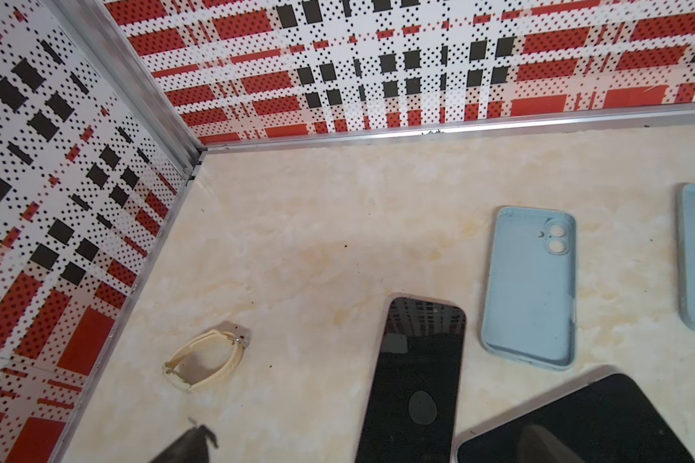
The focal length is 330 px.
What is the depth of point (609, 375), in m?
0.260
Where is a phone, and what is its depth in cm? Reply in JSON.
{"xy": [406, 437], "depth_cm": 26.1}
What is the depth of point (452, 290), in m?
0.318
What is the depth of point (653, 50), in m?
0.380
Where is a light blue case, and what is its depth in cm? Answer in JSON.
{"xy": [528, 316], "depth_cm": 29.1}
